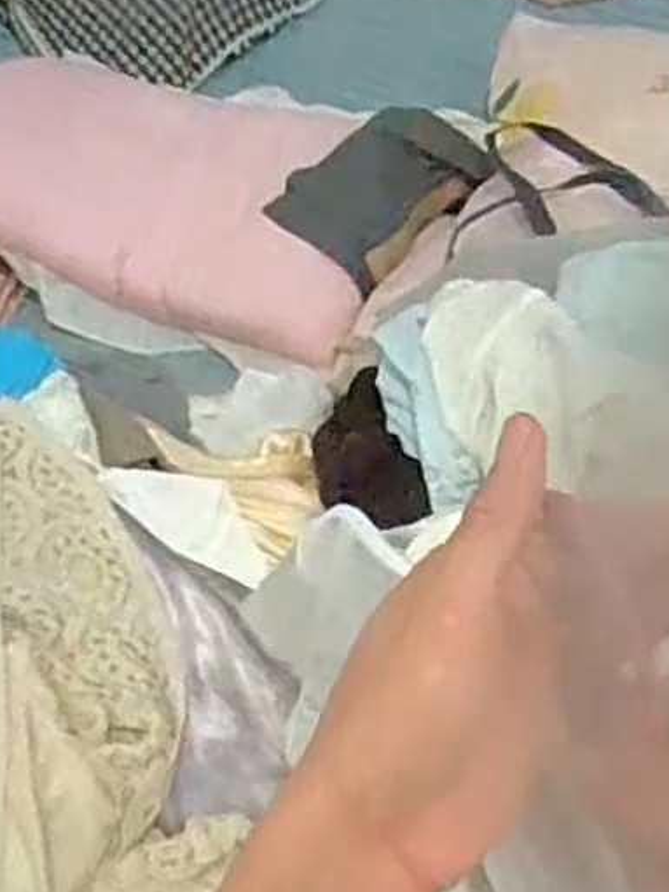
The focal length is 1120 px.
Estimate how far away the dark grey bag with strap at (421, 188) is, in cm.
128.8
